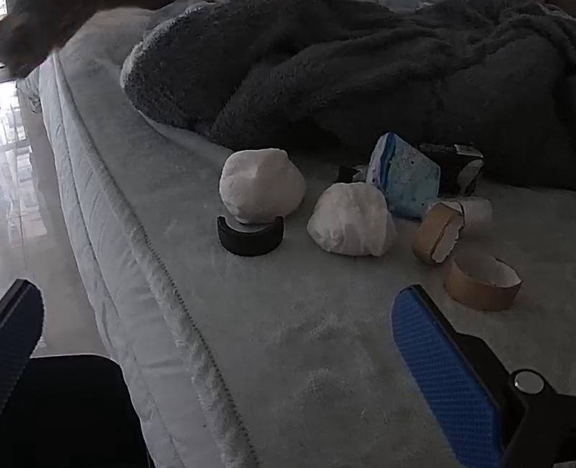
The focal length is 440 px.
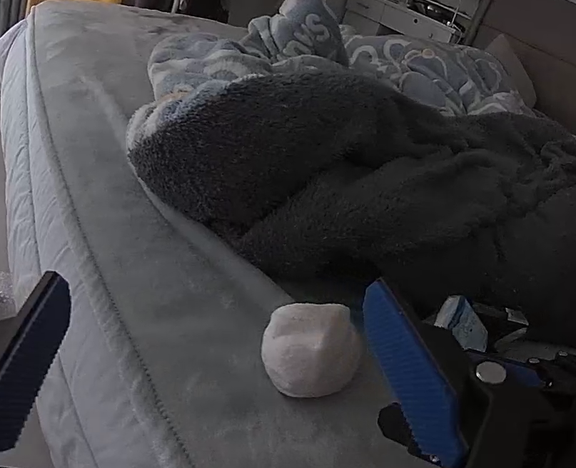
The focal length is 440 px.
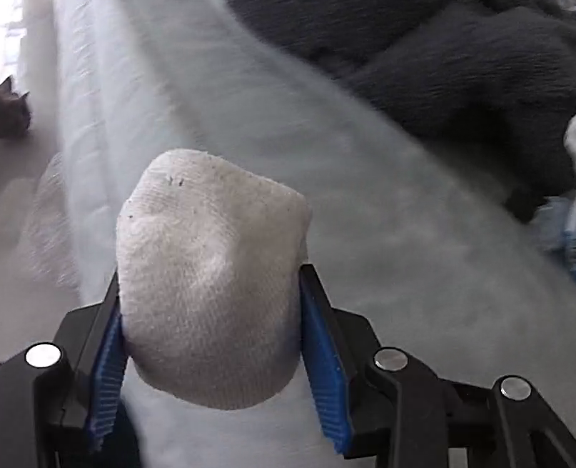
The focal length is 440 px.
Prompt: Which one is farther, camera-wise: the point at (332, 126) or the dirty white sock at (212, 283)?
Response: point at (332, 126)

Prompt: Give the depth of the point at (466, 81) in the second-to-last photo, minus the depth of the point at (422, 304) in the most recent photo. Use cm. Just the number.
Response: 71.4

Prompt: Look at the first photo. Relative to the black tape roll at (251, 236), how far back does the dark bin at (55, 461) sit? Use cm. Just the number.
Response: 17.7

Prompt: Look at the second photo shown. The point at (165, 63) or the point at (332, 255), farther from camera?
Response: point at (165, 63)

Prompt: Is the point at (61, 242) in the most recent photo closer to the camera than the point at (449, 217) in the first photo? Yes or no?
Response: No.

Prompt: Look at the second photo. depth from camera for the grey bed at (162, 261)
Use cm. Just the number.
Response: 33.5

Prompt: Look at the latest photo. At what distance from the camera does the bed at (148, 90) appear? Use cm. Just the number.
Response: 25.9

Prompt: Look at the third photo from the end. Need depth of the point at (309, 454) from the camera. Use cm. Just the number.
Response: 21.4

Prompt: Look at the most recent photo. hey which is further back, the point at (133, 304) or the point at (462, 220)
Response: point at (462, 220)

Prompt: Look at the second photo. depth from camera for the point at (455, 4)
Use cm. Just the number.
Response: 208.6

